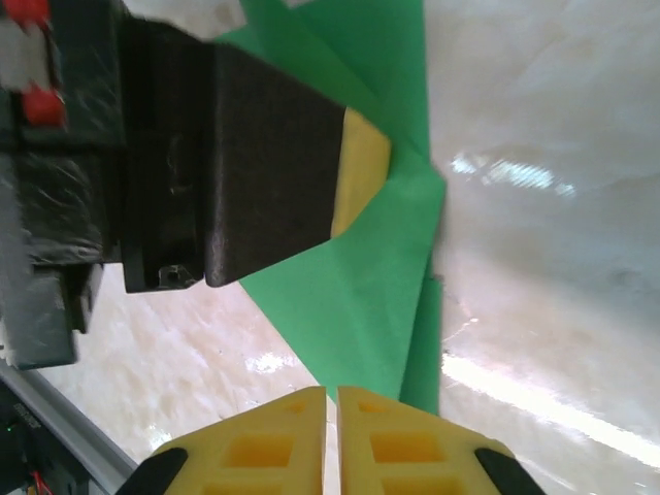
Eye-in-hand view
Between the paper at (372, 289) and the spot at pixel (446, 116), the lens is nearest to the spot at pixel (446, 116).
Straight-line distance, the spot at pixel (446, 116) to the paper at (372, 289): 6.5cm.
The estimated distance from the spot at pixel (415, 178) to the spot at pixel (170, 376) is 18.6cm.
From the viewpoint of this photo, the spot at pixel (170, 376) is 23.6cm away.
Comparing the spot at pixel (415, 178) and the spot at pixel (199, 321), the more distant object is the spot at pixel (199, 321).
